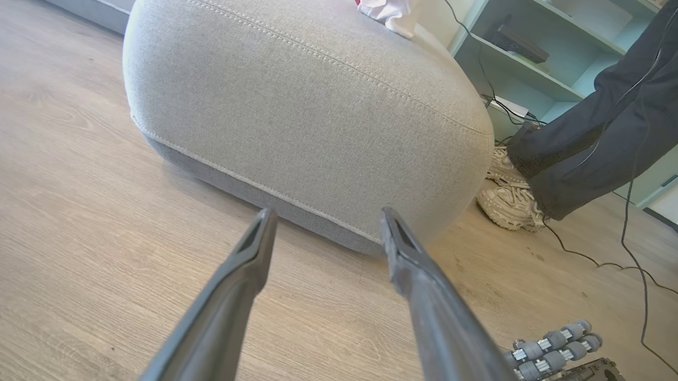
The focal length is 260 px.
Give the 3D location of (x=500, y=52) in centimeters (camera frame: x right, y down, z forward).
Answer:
(90.3, -77.8, 143.6)

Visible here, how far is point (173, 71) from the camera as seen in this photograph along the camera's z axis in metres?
0.340

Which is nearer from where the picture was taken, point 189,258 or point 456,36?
point 189,258

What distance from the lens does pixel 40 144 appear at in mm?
449

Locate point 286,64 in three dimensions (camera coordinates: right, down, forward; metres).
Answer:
(-0.065, -0.156, 0.318)

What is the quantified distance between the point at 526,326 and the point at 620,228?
1354 millimetres

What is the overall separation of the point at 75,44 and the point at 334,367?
3.435 feet

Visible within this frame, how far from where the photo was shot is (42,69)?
57.5 centimetres

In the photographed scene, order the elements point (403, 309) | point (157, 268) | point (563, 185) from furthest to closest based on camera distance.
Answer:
point (563, 185) → point (403, 309) → point (157, 268)

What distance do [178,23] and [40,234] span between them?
1.182ft

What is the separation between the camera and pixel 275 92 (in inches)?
13.08

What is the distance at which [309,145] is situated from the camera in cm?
36.2

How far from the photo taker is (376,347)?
0.434 meters

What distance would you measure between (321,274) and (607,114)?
0.973m

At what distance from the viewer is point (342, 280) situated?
0.498 metres

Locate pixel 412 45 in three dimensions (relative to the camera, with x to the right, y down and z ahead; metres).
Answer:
(0.115, -0.227, 0.403)

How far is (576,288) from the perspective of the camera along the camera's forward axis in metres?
0.820

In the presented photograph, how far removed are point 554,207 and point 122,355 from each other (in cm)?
109.2

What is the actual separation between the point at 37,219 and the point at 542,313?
1.056 m

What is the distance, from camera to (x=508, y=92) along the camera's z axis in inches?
63.47

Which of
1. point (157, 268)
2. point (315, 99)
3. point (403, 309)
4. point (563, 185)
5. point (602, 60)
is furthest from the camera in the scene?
point (602, 60)

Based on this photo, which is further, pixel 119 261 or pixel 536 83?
pixel 536 83

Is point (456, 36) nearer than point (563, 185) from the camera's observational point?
No
